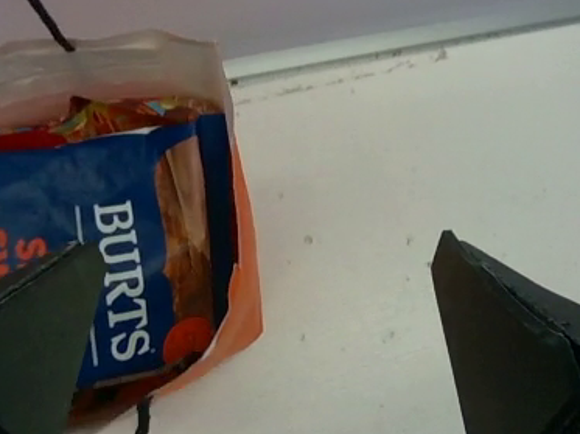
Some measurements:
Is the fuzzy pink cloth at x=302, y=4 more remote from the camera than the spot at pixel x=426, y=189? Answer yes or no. not in this picture
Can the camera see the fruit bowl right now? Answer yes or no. no
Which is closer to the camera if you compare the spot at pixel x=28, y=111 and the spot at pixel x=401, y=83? spot at pixel x=28, y=111
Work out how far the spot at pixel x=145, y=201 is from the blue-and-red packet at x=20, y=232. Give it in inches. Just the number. 2.3
